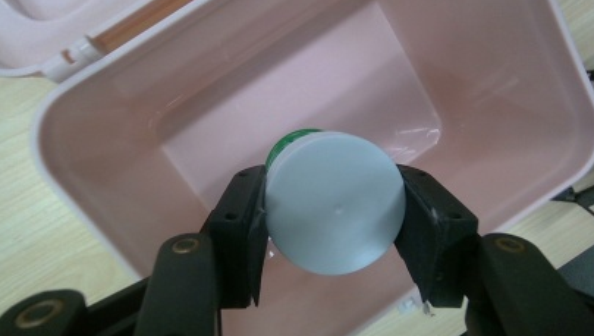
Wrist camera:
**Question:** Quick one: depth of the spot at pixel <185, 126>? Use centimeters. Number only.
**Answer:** 24.4

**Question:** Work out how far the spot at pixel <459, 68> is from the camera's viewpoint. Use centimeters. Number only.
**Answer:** 21.8

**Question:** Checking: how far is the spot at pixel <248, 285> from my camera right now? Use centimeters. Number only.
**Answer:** 7.7

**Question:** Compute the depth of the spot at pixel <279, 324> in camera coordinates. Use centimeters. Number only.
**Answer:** 18.2

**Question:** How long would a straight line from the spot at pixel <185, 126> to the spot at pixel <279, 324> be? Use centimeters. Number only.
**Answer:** 15.6

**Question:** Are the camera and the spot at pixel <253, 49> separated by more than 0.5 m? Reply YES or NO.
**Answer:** NO

